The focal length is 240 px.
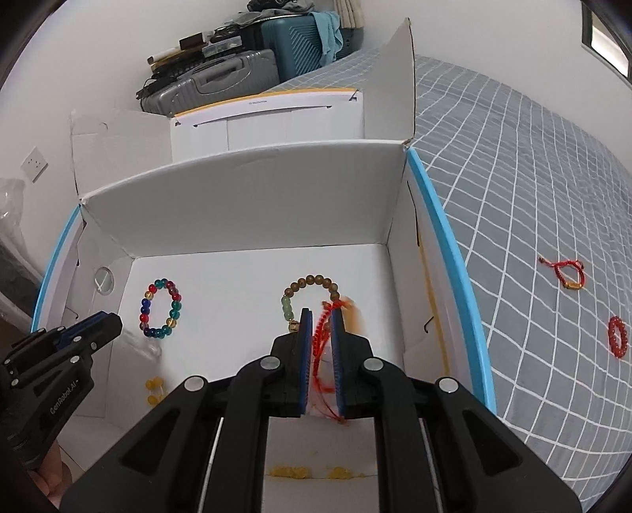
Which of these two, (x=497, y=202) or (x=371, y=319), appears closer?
(x=371, y=319)

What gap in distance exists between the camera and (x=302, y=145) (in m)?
0.15

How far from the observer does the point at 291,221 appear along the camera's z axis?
21.9 centimetres

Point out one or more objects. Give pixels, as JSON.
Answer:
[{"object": "red bead ring", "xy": [616, 336]}, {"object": "grey checked bed", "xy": [533, 190]}, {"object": "red cord bracelet", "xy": [567, 272]}]

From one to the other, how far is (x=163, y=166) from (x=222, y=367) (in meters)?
0.18

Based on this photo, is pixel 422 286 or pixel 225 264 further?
pixel 225 264

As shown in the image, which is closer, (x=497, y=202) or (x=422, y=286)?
(x=422, y=286)

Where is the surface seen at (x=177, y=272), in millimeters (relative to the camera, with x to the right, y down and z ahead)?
(-167, 18, 243)

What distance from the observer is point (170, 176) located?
163 mm

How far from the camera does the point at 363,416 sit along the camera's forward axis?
2.48 inches

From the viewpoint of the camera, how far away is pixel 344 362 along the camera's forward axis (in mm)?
77

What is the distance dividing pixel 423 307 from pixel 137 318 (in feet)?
0.94

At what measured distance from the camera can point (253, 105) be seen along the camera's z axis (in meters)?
0.33

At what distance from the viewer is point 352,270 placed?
9.20 inches

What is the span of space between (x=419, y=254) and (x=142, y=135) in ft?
1.33

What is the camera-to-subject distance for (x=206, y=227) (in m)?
0.22

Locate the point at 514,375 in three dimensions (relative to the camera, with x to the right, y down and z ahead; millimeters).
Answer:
(182, 112, 156)

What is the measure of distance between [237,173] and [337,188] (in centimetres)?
7.9
